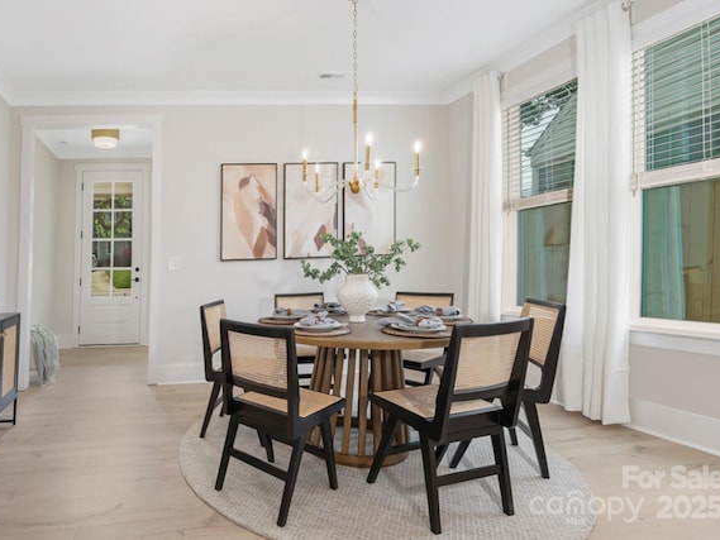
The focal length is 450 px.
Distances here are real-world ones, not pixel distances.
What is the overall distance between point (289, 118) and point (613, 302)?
3045 millimetres

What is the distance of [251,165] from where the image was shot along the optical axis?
4.11 m

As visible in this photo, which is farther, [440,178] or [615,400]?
[440,178]

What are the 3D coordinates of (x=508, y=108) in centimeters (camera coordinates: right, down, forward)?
(123, -135, 382)

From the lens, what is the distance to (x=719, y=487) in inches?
84.3

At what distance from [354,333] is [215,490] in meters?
0.95

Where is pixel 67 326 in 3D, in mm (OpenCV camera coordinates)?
(-3704, 721, 5643)

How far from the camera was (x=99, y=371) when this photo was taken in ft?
14.4

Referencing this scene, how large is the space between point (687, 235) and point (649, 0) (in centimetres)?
141

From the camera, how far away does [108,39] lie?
10.1ft

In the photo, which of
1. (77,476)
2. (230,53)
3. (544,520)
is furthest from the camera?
(230,53)

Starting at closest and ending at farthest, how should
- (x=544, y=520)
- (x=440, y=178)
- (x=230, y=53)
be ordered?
(x=544, y=520) → (x=230, y=53) → (x=440, y=178)

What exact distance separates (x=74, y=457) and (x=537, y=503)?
7.73ft

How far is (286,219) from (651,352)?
294 cm

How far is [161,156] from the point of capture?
13.2ft

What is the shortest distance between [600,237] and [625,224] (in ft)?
0.52

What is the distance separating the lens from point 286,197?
413 cm

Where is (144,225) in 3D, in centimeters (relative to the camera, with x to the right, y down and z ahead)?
(-278, -57, 578)

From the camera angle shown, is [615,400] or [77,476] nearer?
[77,476]

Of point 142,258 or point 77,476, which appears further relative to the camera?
point 142,258

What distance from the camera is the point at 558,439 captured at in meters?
2.71

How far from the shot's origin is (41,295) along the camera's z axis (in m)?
5.24

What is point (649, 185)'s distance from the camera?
9.16ft
